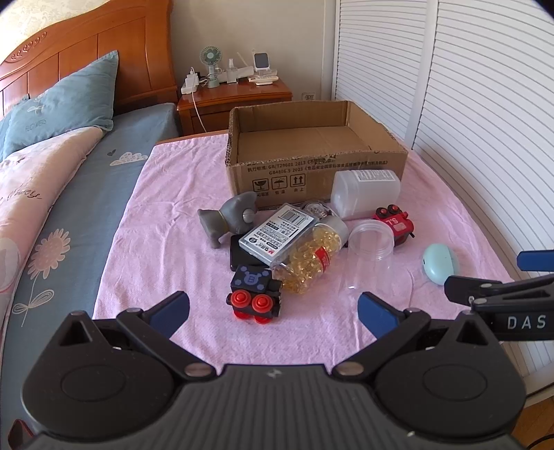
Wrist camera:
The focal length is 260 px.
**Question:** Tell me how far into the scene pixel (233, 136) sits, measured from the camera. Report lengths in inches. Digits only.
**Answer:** 15.9

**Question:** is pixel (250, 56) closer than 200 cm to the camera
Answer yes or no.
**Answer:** Yes.

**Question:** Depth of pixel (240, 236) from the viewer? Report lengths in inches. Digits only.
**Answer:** 12.6

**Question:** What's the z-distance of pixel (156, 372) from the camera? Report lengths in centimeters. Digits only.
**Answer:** 5.4

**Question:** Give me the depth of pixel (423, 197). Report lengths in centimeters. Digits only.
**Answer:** 37.3

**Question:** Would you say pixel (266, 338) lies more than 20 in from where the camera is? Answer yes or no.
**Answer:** No.

